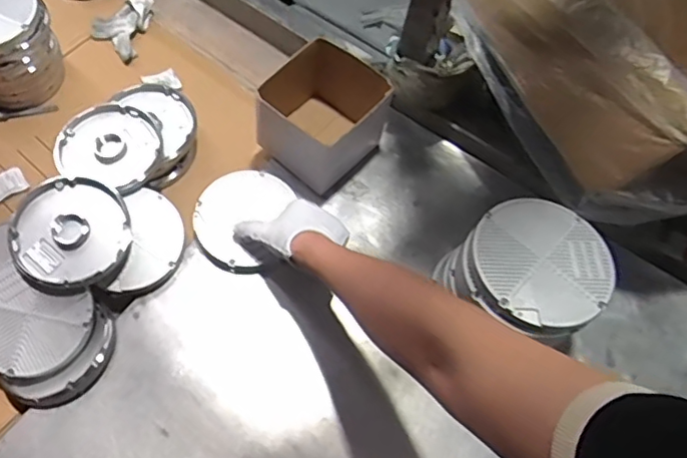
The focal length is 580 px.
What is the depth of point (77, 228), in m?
0.70
